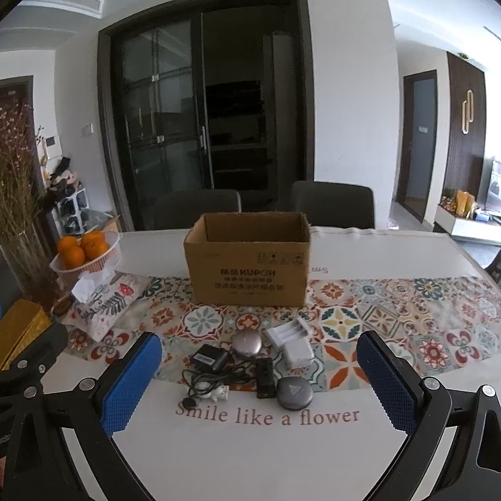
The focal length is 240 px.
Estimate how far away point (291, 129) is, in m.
1.514
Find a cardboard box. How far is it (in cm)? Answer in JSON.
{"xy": [244, 258], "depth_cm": 43.6}
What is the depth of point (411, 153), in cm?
294.9
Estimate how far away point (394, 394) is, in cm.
6.9
